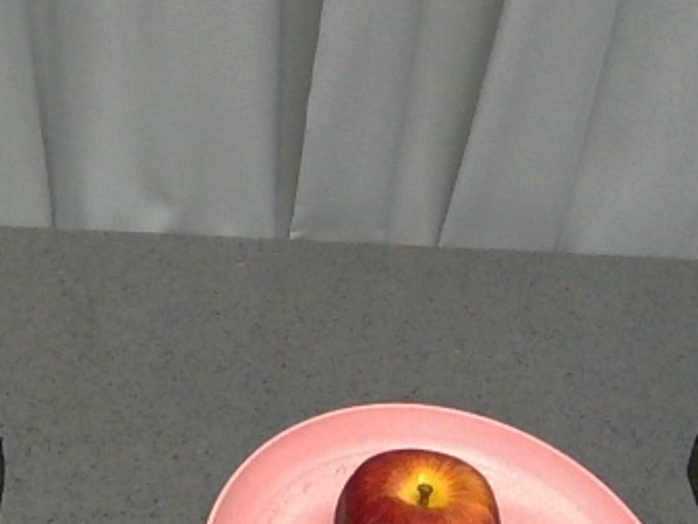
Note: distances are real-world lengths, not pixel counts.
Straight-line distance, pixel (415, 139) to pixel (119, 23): 24.4 cm.
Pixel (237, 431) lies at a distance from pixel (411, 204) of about 28.0 cm.
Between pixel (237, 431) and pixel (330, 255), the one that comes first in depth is pixel (237, 431).
